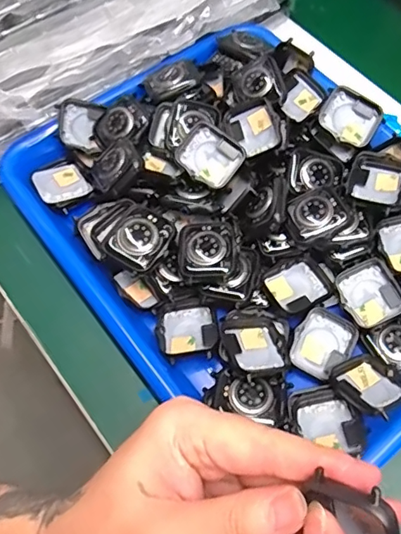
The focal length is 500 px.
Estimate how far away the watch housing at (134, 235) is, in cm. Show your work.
Endpoints: (159, 213), (121, 265)
Physical size: about 4.2 cm
Size in pixels = sqrt((159 - 121)^2 + (265 - 213)^2) = 64 px
Depth = focal length * physical size / size in pixels = 500 * 4.2 / 64 = 32.8 cm
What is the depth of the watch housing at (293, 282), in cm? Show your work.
Endpoints: (272, 301), (320, 267)
Physical size: about 3.9 cm
Size in pixels = sqrt((320 - 272)^2 + (301 - 267)^2) = 59 px
Depth = focal length * physical size / size in pixels = 500 * 3.9 / 59 = 33.1 cm
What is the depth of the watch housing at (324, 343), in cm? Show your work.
Endpoints: (338, 315), (307, 374)
Physical size: about 4.3 cm
Size in pixels = sqrt((338 - 307)^2 + (374 - 315)^2) = 67 px
Depth = focal length * physical size / size in pixels = 500 * 4.3 / 67 = 32.1 cm
